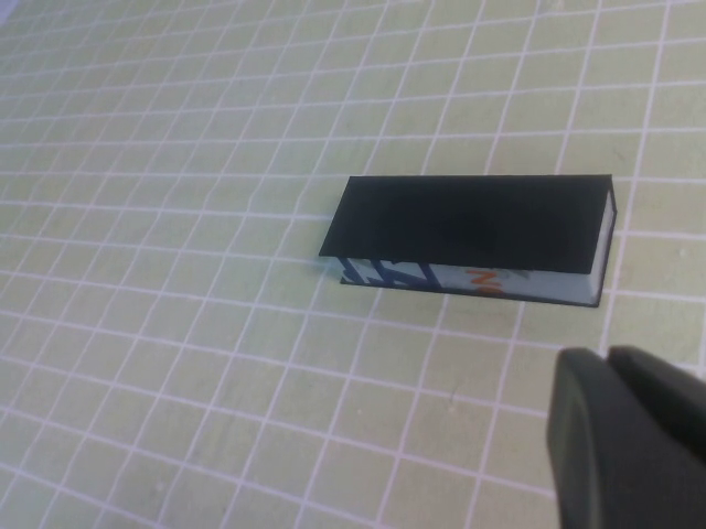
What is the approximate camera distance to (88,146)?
0.688 meters

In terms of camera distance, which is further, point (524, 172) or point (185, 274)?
point (185, 274)

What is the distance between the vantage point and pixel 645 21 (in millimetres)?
489

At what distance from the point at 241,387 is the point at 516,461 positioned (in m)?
0.190

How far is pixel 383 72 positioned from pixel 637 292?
295 mm

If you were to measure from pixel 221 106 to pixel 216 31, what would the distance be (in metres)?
0.124

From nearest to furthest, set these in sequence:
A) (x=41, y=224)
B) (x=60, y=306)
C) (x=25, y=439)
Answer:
(x=25, y=439), (x=60, y=306), (x=41, y=224)

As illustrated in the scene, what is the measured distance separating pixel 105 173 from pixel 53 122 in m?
0.143

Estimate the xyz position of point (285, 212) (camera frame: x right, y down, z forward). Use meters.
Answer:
(-0.052, -0.053, 0.524)

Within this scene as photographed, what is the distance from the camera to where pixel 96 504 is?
1.470 ft

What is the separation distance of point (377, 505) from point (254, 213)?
26.1 centimetres

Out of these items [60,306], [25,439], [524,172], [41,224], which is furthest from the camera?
[41,224]

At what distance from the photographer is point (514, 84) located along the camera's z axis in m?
0.498

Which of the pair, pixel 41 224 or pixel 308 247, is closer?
pixel 308 247

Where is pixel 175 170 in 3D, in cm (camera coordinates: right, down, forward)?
(-15.9, -9.9, 61.1)

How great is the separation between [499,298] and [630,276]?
7.5 cm

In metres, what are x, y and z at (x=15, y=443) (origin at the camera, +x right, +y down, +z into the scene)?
(-0.252, 0.124, 0.508)

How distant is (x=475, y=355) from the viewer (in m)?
0.397

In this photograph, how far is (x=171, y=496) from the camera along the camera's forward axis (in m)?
0.429

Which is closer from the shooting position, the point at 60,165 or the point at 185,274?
the point at 185,274

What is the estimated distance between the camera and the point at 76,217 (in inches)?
24.88

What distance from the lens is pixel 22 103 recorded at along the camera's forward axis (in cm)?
79.2

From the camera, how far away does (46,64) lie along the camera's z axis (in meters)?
0.820
